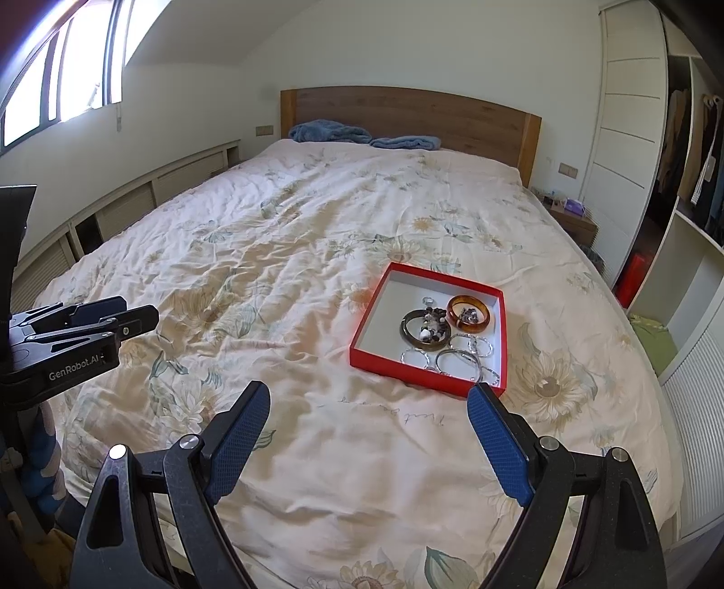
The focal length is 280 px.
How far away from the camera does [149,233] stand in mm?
673

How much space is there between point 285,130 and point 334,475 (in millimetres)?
2225

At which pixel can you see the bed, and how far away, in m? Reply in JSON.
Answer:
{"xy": [317, 236], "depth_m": 0.631}

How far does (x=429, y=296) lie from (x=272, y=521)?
1.340 feet

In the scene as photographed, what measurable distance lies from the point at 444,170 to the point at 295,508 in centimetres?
146.4

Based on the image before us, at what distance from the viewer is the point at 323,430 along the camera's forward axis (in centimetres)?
28.7

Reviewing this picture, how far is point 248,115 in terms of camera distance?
173.7 centimetres

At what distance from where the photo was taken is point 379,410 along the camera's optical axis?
0.31 metres

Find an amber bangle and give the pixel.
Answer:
(469, 314)

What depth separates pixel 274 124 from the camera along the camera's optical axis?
178.1 centimetres

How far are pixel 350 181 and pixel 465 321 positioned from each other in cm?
80.6

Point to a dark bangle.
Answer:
[419, 330]

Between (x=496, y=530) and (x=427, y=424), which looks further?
(x=427, y=424)

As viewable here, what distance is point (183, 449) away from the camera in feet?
0.21

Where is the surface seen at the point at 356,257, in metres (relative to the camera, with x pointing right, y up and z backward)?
(-0.026, 0.104, -0.558)

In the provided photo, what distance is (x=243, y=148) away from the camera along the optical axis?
195.6 centimetres

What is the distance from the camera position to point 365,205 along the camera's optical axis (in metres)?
0.80

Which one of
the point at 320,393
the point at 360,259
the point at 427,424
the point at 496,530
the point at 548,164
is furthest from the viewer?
the point at 548,164

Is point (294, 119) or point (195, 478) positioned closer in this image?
point (195, 478)

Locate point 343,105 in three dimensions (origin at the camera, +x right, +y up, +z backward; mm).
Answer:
(-181, 1415, -1564)
